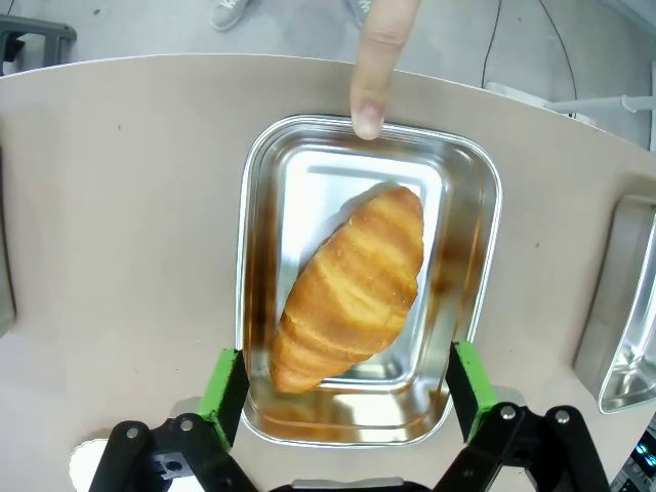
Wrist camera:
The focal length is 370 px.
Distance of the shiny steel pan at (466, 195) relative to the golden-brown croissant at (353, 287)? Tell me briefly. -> Roughly 8.4 cm in a straight line.
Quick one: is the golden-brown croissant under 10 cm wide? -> Yes.
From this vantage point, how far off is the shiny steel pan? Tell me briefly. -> Maybe 20.1 cm.
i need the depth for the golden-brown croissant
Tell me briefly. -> Around 19.3 cm.
